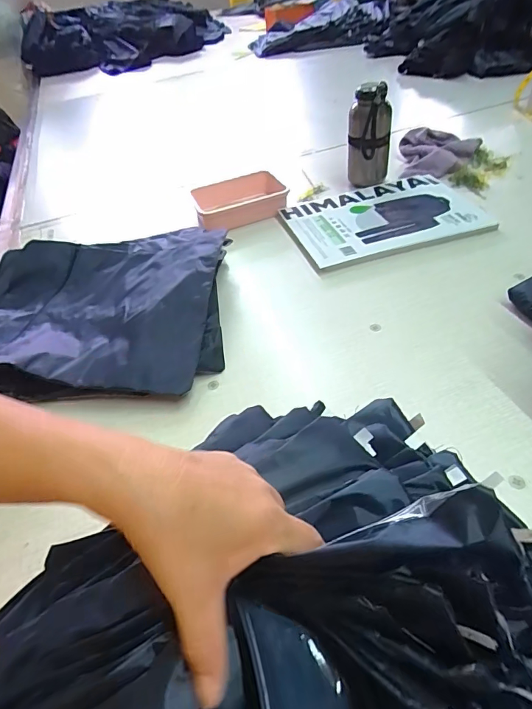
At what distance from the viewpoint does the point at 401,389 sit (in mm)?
471

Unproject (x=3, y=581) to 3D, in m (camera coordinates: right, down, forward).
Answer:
(-0.235, 0.202, 0.380)

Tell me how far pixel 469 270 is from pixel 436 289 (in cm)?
7.2

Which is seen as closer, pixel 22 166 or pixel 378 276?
pixel 378 276

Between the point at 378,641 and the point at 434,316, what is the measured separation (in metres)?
0.415

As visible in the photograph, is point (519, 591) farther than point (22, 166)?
No

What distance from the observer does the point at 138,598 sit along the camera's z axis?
0.807 feet

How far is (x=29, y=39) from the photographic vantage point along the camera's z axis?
2.134 m

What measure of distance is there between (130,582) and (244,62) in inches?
95.27

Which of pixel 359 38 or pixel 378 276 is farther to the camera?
pixel 359 38

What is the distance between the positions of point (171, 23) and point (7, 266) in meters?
2.268

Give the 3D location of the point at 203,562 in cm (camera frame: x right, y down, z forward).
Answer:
(-3.1, 10.4, 21.1)

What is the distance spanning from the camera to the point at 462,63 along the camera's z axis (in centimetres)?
142.2

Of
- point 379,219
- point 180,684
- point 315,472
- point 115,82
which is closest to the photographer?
point 180,684

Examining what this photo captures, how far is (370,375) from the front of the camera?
0.495 m

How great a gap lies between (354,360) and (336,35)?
2.265 m

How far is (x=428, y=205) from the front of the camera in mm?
749

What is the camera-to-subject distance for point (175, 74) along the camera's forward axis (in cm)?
198.4

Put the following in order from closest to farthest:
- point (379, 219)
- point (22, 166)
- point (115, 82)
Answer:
point (379, 219) < point (22, 166) < point (115, 82)

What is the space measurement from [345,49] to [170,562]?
99.16 inches

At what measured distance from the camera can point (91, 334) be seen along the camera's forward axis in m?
0.559

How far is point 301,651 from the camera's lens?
0.229 meters

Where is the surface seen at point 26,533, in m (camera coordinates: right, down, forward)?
(-0.225, 0.169, 0.400)
